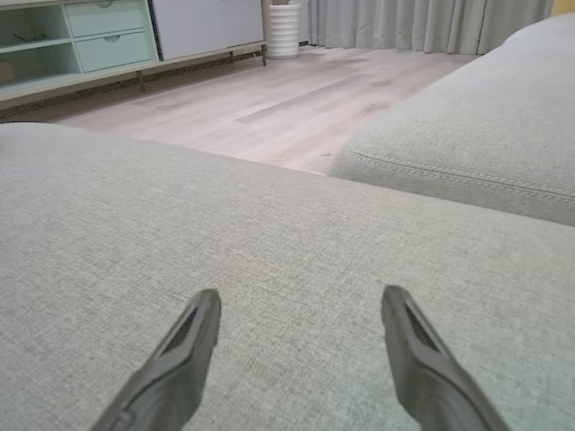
How far into the scene is the low cabinet @ 85,34, counting from the camera (mm)? About 1987 mm.
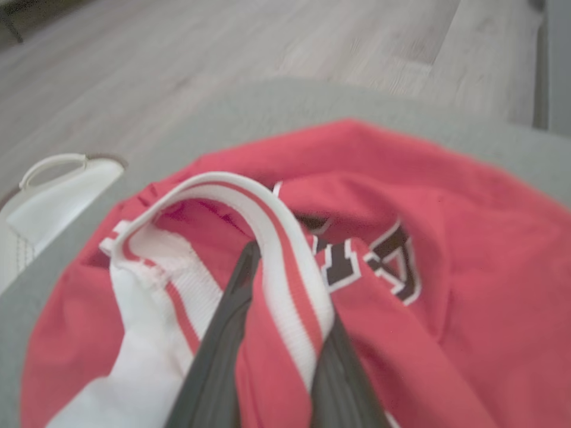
How far into the scene is the white handled bin @ 43,202, counting from the camera (mm)? About 500 mm.
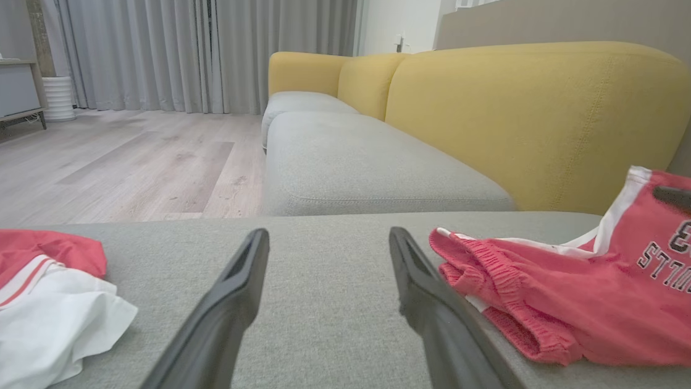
How far into the scene is the shorts @ 599,292, counting from the camera (mm)? About 246 mm.
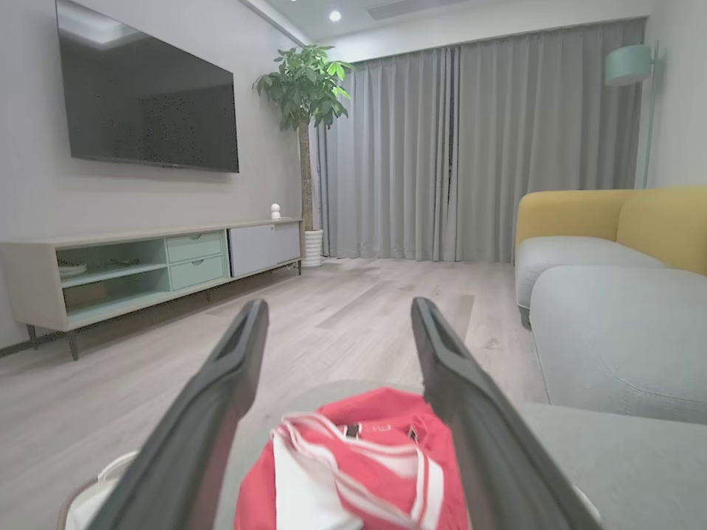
How far into the scene is the garment @ 373,457, counting from the camera (mm)? About 281 mm.
